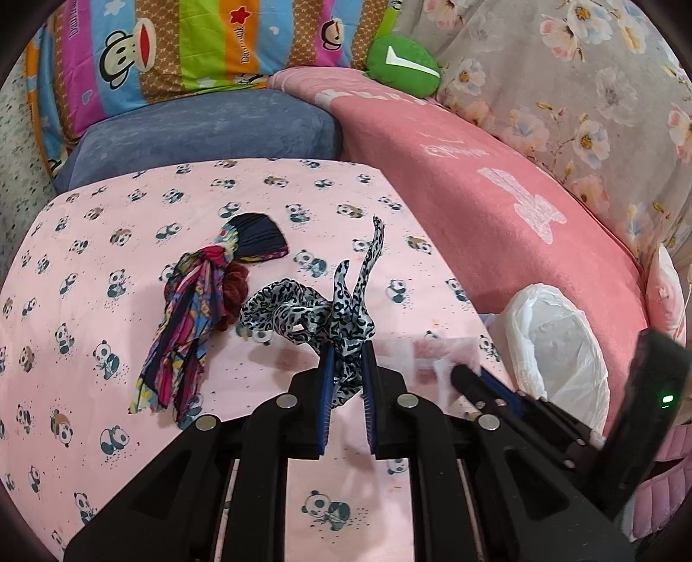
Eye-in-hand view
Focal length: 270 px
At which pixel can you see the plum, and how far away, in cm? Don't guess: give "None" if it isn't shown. None
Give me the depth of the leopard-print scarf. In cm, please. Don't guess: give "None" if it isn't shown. 13.1cm
